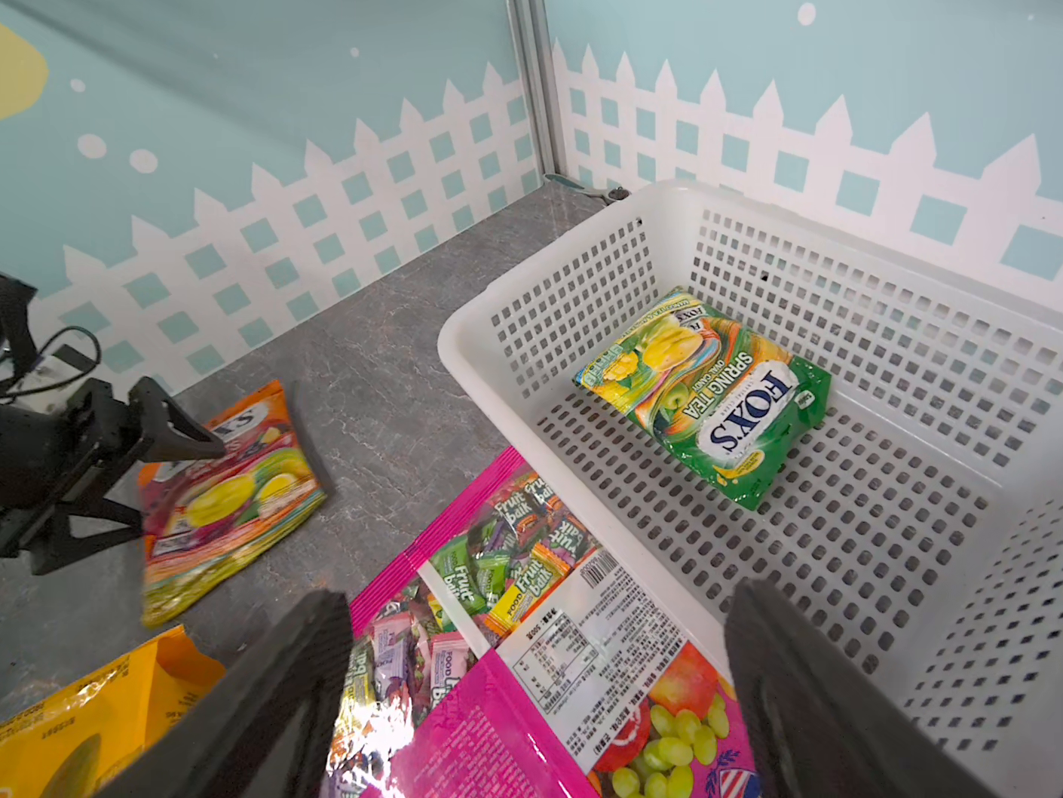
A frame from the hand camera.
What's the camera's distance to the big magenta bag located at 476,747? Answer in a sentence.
In camera coordinates, the big magenta bag located at 476,747 has a depth of 244 mm.
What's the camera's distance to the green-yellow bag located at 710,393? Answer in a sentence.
In camera coordinates, the green-yellow bag located at 710,393 has a depth of 388 mm.
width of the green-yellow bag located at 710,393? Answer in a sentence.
In reality, the green-yellow bag located at 710,393 is 151 mm wide.
